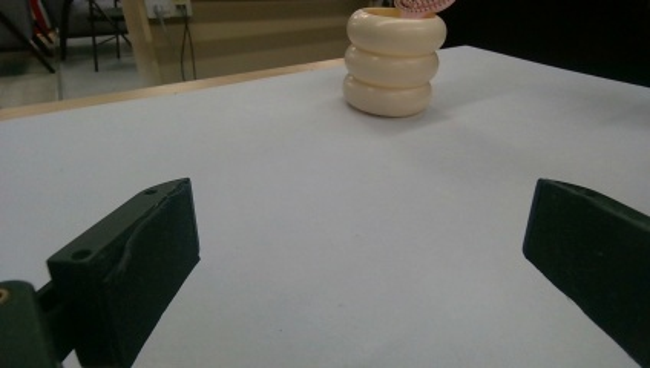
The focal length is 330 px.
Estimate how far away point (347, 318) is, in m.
0.162
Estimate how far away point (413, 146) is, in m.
0.311
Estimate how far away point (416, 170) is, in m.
0.276
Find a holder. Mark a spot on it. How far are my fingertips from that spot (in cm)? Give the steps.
Where the fingertips would meet: pixel (355, 203), depth ≈ 11.2 cm
Holder: pixel (394, 59), depth ≈ 32.9 cm
Ahead = object depth − fingertip depth = 32.9 − 11.2 = 21.7 cm
Right of the fingertips ≈ 6.0 cm
Down from the fingertips ≈ -13.0 cm
Total distance = √(ahead² + right² + down²) = √(21.7² + 6.0² + (-13.0)²) = 26.0 cm
